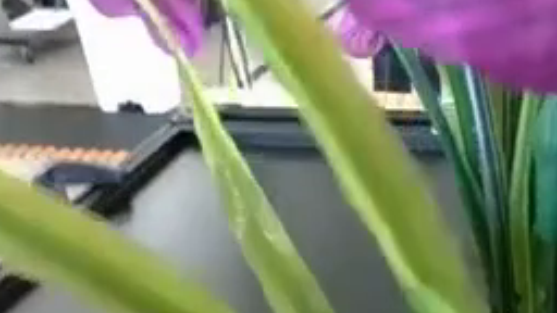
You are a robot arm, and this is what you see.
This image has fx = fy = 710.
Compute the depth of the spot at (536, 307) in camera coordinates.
80 millimetres
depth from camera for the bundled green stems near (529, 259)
78 millimetres
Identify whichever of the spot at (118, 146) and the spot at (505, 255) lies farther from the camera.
The spot at (118, 146)
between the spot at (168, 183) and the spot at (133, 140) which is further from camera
The spot at (133, 140)
